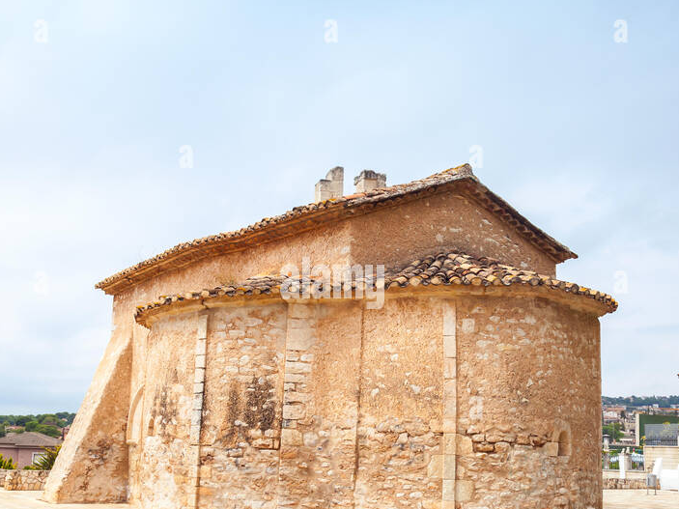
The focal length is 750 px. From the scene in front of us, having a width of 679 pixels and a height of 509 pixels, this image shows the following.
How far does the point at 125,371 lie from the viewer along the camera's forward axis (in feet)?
65.4

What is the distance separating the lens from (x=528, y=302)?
11730 mm

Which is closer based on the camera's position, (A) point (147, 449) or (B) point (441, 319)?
(B) point (441, 319)

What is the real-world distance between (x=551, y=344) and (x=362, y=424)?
3239 millimetres

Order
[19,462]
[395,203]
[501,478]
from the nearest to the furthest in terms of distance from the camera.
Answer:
[501,478] → [395,203] → [19,462]

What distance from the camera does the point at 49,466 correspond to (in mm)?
26132

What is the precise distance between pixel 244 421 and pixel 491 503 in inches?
165

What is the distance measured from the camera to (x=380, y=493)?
11381 mm

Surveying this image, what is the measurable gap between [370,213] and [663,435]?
36.1 meters

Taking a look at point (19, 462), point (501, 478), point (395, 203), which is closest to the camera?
point (501, 478)

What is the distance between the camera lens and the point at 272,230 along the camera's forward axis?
14.8 meters

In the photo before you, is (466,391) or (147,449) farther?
(147,449)

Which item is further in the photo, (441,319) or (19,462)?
(19,462)

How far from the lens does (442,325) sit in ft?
38.3

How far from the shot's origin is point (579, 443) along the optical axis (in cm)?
1193

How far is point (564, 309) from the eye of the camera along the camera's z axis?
12.1 meters

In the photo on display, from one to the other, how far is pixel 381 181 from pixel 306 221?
2547 millimetres

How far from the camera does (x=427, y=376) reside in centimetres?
1155

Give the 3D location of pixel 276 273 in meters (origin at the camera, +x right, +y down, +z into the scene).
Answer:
(-1.26, 0.40, 15.00)

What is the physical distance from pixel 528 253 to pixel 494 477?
646 cm

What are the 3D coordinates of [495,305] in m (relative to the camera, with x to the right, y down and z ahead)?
(2.41, 0.81, 11.64)

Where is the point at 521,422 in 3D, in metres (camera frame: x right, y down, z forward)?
(2.77, 2.56, 11.25)

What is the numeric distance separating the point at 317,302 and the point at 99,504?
9939 millimetres
